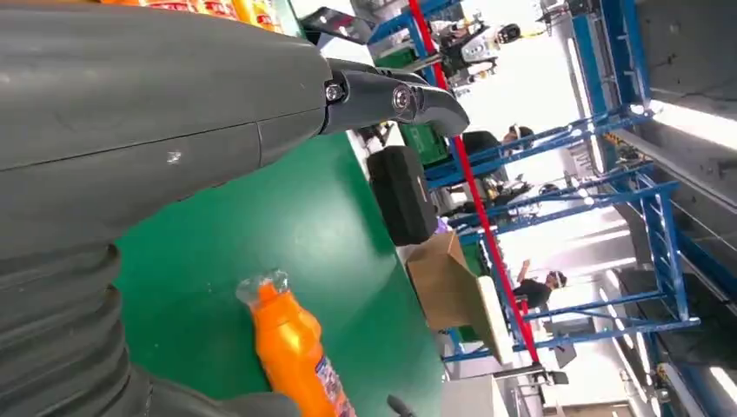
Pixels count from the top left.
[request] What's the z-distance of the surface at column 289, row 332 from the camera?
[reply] About 40.6cm
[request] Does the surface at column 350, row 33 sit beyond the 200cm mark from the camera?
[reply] No
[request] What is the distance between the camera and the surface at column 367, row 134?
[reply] About 94.7cm
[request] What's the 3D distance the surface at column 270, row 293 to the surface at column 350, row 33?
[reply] About 73.5cm
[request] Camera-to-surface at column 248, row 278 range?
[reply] About 46.5cm
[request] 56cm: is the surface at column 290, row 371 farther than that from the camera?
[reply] No
